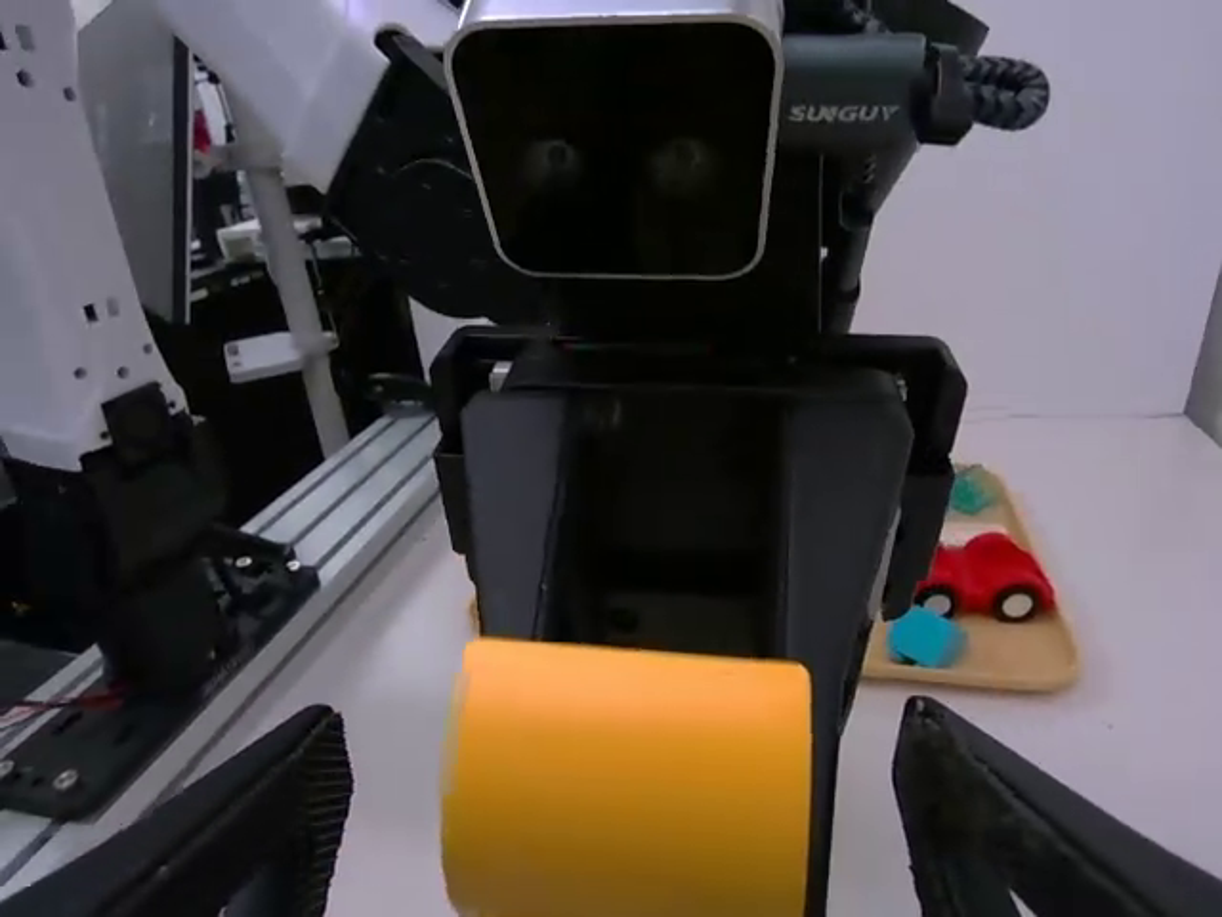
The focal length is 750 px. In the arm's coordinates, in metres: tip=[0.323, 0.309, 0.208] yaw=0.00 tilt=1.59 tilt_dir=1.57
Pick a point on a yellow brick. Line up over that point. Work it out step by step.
Yellow brick: pixel (631, 784)
Spot straight below the gripper: below the image
Gap right in the image ≈ 0.003 m
Gap up in the image ≈ -0.026 m (as if seen from straight overhead; perspective puts the point's pixel above the landing spot)
Image right, in the arm's axes = (cos(yaw), sin(yaw)) = (cos(0.00), sin(0.00)) = (1.000, 0.000)
Image up, in the arm's axes = (-sin(yaw), cos(yaw)) = (0.000, 1.000)
Move = gap right × image right + gap up × image up = 0.003 × (1.000, 0.000) + (-0.026) × (0.000, 1.000) = (0.003, -0.026) m
Goal = tip + move = (0.323, 0.309) + (0.003, -0.026) = (0.326, 0.283) m
Distance to move = √(0.003² + (-0.026)²) = 0.026 m
Lined up already (within 0.02 m)? 0.026 ≥ 0.02, so no
